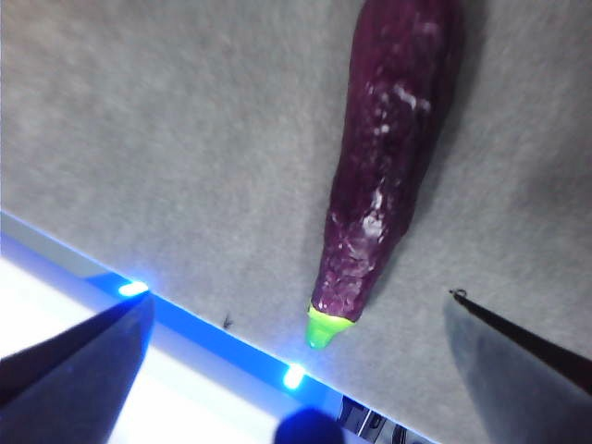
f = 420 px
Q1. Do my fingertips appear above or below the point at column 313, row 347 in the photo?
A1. above

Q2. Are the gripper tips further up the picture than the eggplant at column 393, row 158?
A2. no

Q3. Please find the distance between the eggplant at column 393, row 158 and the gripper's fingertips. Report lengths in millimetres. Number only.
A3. 64

